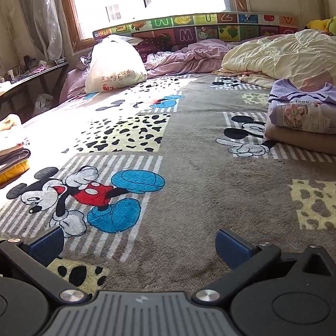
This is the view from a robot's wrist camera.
| the spot at pixel (13,226)-to-cream quilt at (298,54) depth gap | 421 mm. |
| lens-to-white bag at (113,65) distance | 1240 mm. |
| the spot at pixel (61,165) distance from lens | 569 mm. |
| the folded purple shirt at (307,109) camera range | 455 mm. |
| the spot at pixel (144,6)-the spot at pixel (256,60) closer to camera | The spot at pixel (256,60). |
| the spot at pixel (144,6) → the folded purple shirt at (307,109) length | 1765 mm. |
